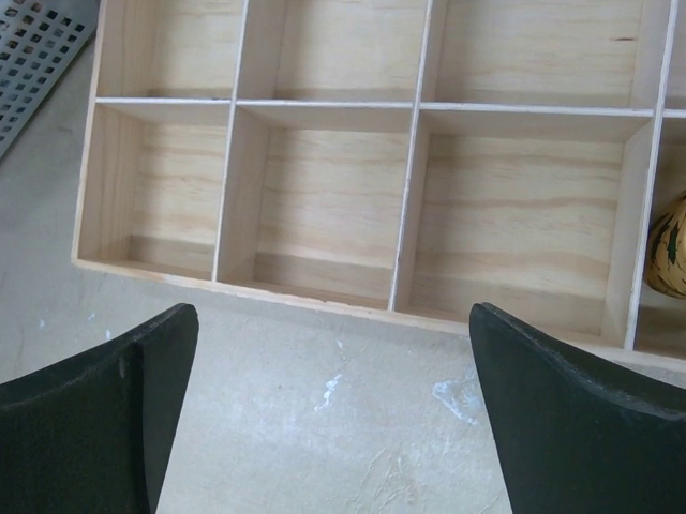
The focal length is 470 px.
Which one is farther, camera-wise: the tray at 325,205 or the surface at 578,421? The tray at 325,205.
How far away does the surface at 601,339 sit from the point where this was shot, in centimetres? 23.2 cm.
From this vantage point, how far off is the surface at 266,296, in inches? 10.4 in.
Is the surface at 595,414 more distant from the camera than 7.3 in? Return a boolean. False
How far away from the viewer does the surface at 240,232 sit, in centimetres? 29.5 cm.
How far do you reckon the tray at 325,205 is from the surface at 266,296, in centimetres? 7.6 cm.
